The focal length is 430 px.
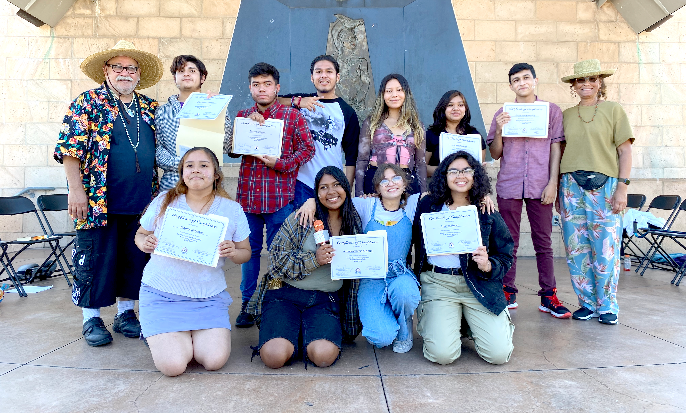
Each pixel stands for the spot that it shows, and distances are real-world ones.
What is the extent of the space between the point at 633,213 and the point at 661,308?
288 centimetres

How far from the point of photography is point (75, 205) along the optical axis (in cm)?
294

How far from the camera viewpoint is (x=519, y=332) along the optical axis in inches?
127

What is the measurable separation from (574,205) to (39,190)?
7.63 metres

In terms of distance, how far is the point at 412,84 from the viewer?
22.6 feet

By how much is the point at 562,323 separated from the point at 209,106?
10.5 feet

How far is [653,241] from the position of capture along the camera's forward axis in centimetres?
589

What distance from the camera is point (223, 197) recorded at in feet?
9.34

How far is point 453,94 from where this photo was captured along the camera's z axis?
3.63 m

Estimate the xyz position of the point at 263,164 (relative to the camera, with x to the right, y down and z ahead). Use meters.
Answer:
(-0.64, -0.34, 3.48)

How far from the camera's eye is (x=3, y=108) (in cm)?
699

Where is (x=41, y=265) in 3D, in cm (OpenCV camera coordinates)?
(-368, 72, 526)

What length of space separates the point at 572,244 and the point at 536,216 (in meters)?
0.36

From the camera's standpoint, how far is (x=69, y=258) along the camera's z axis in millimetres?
6656

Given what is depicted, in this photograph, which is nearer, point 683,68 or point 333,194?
point 333,194

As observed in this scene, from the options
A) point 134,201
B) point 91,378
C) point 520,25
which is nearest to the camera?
point 91,378

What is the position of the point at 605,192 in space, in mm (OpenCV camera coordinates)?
(2109, -109, 3469)

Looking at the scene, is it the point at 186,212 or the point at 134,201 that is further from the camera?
the point at 134,201

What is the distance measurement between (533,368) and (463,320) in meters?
0.56

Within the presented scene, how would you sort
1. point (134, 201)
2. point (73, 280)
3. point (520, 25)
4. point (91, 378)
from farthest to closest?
1. point (520, 25)
2. point (73, 280)
3. point (134, 201)
4. point (91, 378)

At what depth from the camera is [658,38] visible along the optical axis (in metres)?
7.09

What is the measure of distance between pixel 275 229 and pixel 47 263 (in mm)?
3803

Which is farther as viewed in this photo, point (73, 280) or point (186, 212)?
point (73, 280)
